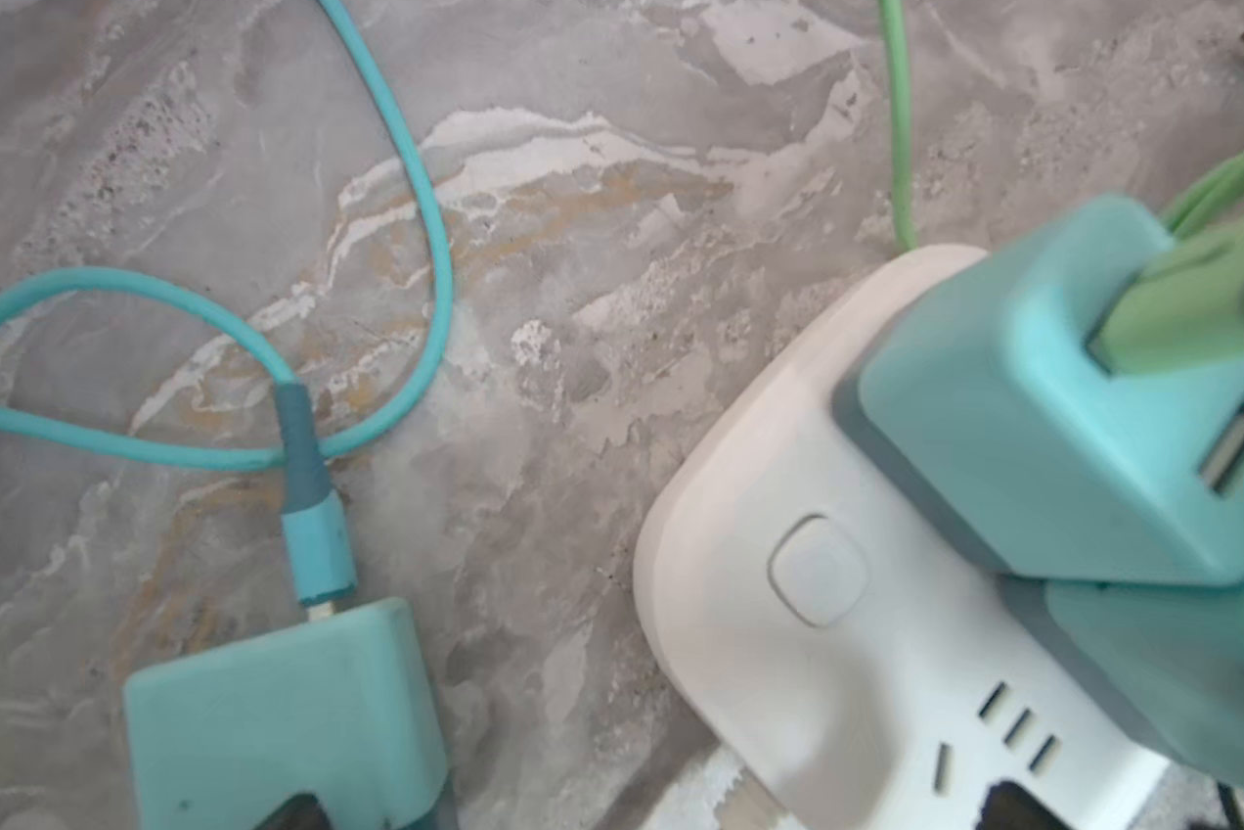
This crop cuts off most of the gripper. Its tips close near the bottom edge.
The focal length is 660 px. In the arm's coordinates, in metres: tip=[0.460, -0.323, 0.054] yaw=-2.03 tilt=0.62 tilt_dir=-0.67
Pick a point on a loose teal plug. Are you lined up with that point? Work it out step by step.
Loose teal plug: at (274, 728)
Spot straight below the gripper: (620, 743)
Error right in the picture ≈ -0.057 m
Error up in the picture ≈ 0.011 m
Picture right, in the arm's axes = (cos(yaw), sin(yaw)) = (cos(-2.03), sin(-2.03)) = (-0.443, -0.896)
Picture up, in the arm's axes = (-sin(yaw), cos(yaw)) = (0.896, -0.443)
Move = error right × picture right + error up × picture up = -0.057 × (-0.443, -0.896) + 0.011 × (0.896, -0.443) = (0.035, 0.046) m
Goal = tip + move = (0.460, -0.323) + (0.035, 0.046) = (0.495, -0.277) m
Distance to move = √(0.035² + 0.046²) = 0.058 m
Lined up (within 0.02 m)? 0.058 ≥ 0.02, so no
